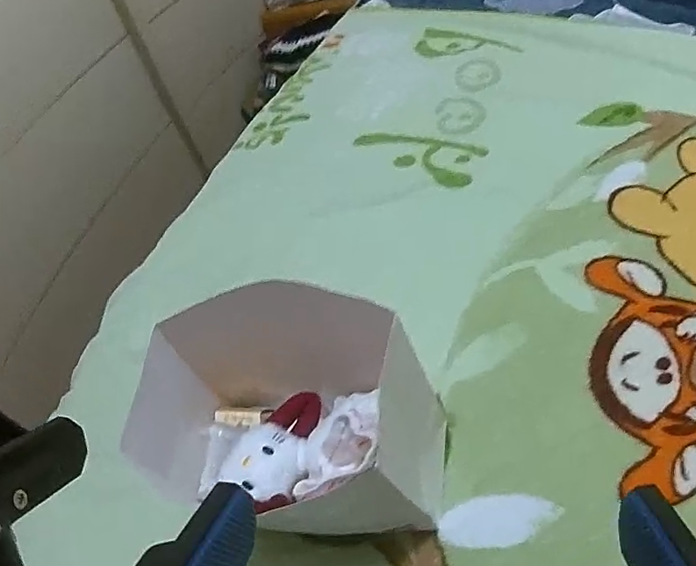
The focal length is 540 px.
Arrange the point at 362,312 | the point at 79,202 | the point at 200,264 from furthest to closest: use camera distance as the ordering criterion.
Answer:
the point at 79,202 > the point at 200,264 > the point at 362,312

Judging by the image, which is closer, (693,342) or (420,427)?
(420,427)

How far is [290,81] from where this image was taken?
94.8 centimetres

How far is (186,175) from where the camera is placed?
1517mm

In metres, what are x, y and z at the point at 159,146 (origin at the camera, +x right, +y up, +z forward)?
(-0.528, 0.380, 1.404)

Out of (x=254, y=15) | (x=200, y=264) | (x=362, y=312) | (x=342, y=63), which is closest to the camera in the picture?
(x=362, y=312)

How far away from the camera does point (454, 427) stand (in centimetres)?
45.5

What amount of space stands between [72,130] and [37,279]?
351 millimetres

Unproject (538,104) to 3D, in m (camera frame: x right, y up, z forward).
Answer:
(0.265, 0.263, 0.716)

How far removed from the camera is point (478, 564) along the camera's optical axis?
36.9 cm

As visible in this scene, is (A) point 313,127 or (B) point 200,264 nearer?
(B) point 200,264

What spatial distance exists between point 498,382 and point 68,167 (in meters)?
1.114

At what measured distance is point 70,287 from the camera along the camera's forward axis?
119.2 cm

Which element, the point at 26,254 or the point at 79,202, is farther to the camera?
the point at 79,202

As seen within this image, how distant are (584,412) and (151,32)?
4.521 ft

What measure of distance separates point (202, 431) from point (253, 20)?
1.562 m

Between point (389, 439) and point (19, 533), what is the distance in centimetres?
49.1

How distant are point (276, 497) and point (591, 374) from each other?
0.962ft

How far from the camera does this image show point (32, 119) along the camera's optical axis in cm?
102.2

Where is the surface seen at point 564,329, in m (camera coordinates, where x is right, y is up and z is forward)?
(0.204, -0.042, 0.480)

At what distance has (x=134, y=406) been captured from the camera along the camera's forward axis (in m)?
0.350

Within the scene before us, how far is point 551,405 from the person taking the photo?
0.437 m

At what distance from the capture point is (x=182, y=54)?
1.399 m
